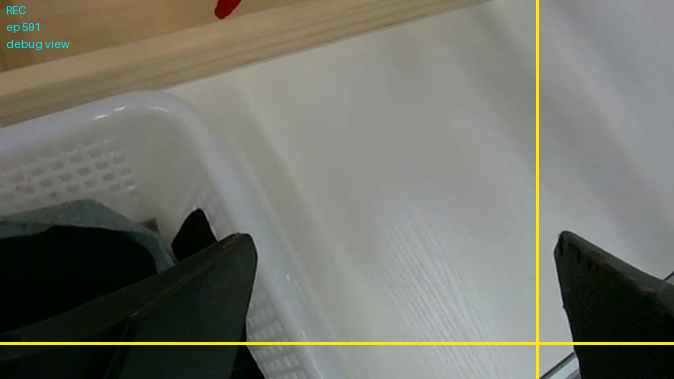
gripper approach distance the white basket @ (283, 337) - 0.038 m.
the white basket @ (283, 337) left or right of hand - Left.
